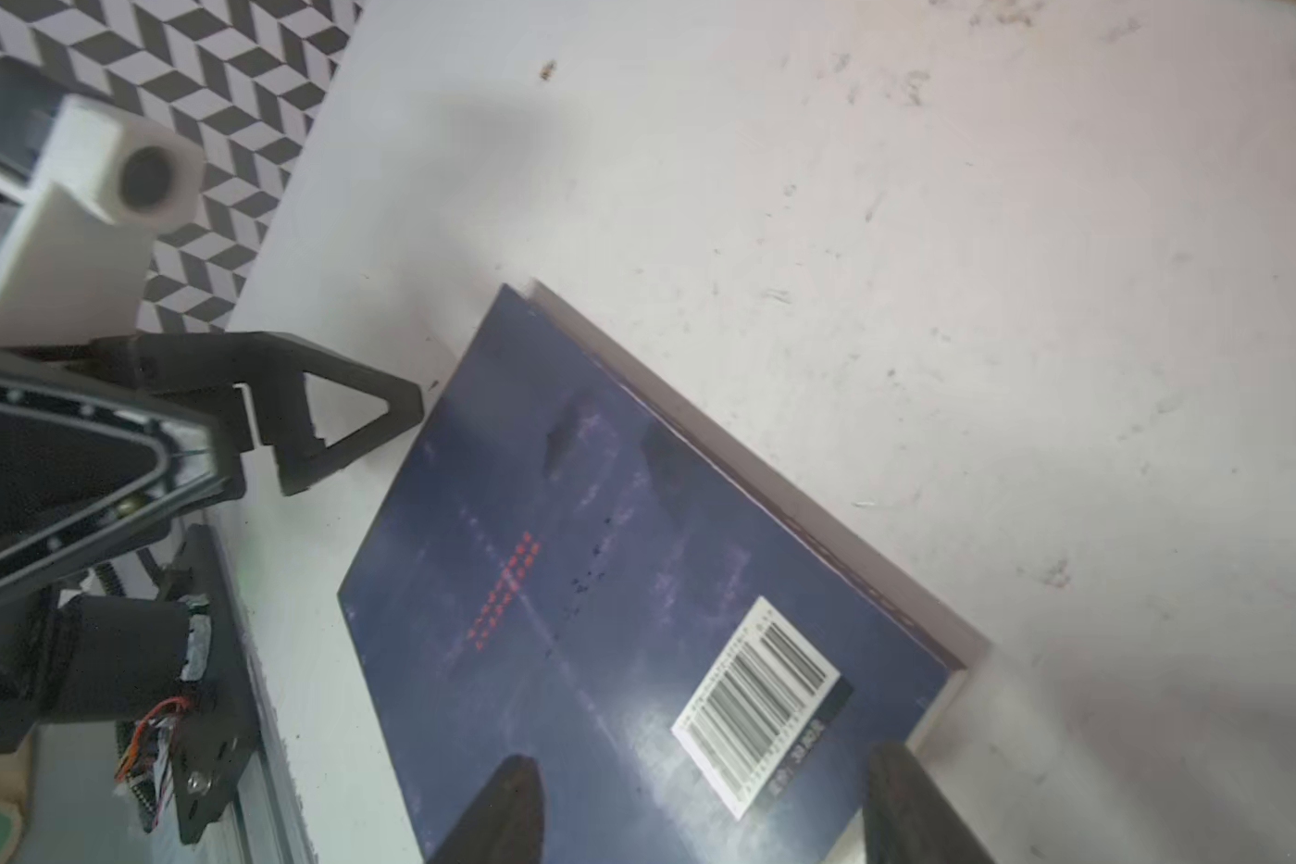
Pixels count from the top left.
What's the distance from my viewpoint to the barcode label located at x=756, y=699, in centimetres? Roughly 14.2 centimetres.
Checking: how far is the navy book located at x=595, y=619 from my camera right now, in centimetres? Approximately 17.8 centimetres.
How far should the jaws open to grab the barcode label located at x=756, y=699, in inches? 1.0 inches, roughly.
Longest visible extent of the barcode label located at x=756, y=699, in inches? I'd put the barcode label located at x=756, y=699 at 1.5 inches.
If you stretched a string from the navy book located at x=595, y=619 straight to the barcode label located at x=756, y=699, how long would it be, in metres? roughly 0.054 metres
